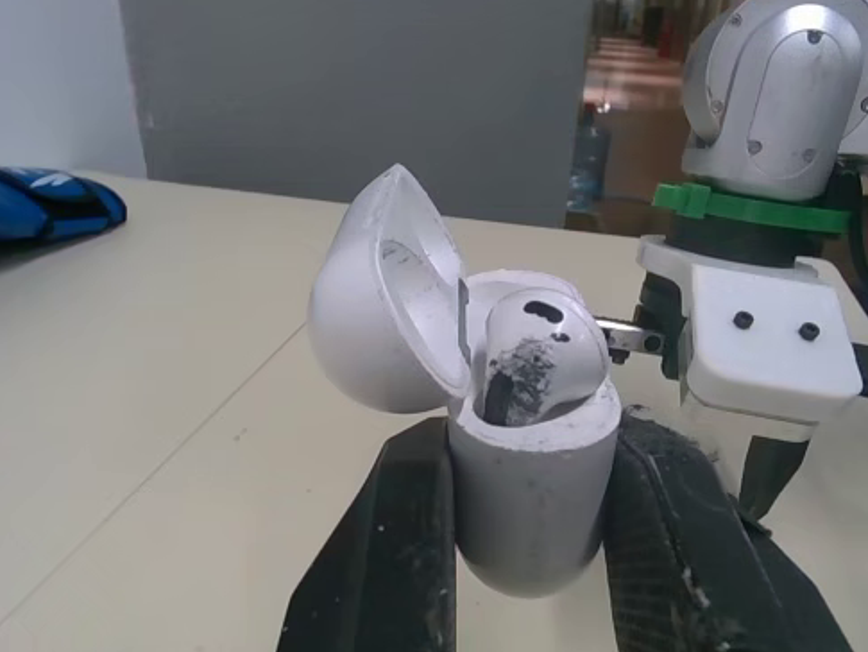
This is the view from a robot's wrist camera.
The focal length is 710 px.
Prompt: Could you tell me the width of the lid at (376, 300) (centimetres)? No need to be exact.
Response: 2 centimetres

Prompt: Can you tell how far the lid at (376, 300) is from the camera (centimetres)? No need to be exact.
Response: 8 centimetres

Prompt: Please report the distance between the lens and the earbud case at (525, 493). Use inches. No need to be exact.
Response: 3 inches

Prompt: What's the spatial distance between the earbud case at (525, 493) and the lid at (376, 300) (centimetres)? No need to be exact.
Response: 3 centimetres

